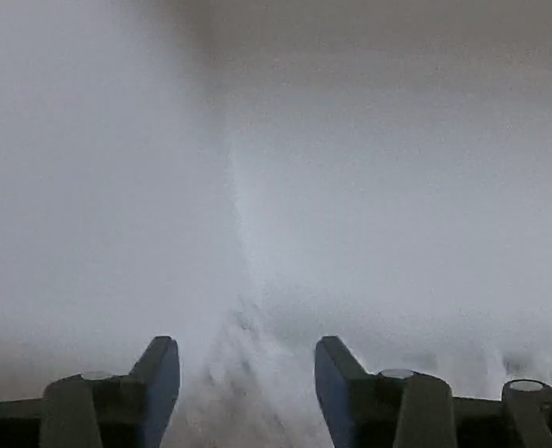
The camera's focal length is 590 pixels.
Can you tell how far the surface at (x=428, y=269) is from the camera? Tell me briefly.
299 mm or so.
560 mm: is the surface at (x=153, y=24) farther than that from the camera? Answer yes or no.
No.
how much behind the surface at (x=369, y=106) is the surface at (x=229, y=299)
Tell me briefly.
Roughly 45 mm farther from the camera.
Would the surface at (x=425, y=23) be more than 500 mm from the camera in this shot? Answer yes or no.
No.
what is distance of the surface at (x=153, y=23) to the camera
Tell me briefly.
Depth: 237 mm.
